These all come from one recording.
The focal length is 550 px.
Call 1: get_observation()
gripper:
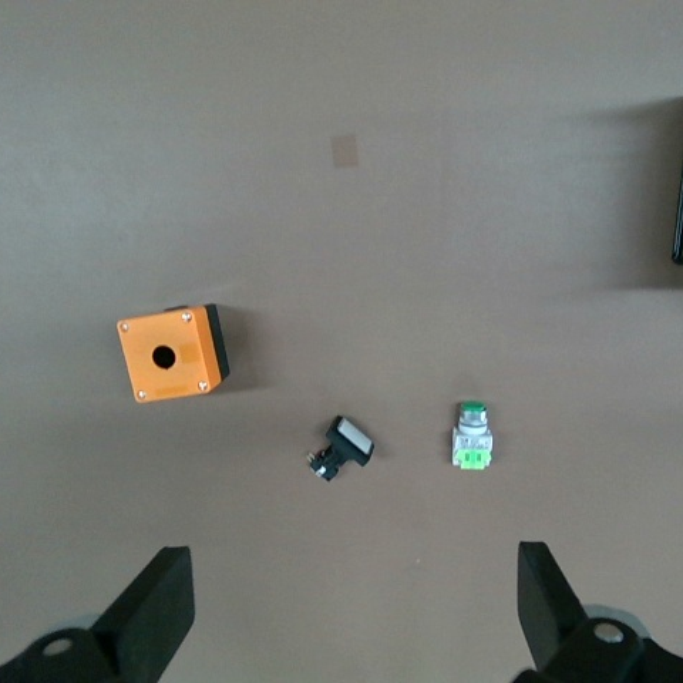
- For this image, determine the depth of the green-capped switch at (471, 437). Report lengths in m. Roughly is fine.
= 0.55
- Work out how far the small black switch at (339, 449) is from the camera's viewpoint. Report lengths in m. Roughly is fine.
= 0.54
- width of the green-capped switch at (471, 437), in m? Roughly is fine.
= 0.04
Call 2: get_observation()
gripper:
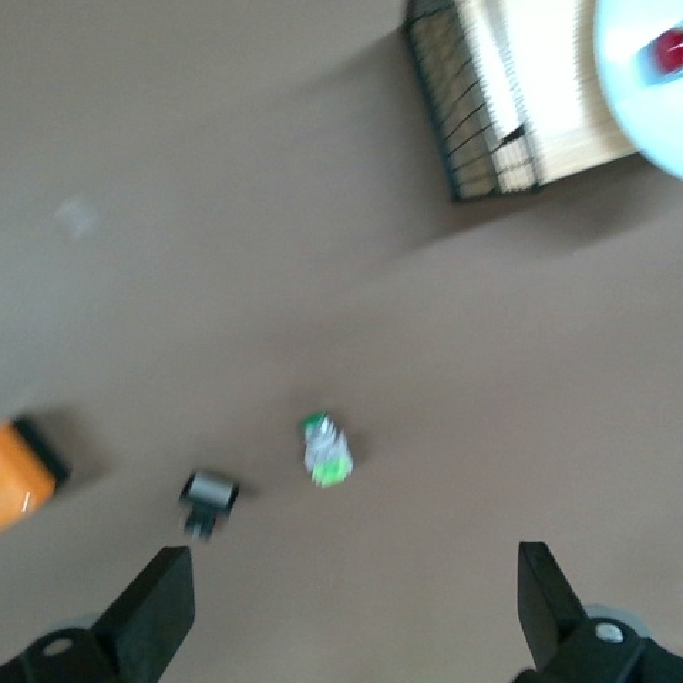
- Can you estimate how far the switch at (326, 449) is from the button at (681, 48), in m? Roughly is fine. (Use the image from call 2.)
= 0.42
